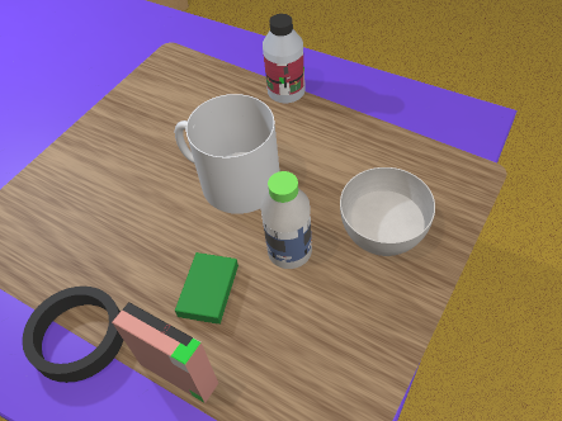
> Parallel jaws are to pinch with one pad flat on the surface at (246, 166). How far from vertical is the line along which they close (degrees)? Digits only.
90
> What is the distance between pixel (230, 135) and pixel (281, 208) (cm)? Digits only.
19.4
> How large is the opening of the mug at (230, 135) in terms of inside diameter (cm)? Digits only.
9.8
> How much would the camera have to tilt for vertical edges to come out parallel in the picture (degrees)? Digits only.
54
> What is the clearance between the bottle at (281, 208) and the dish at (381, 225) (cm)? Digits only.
3.8
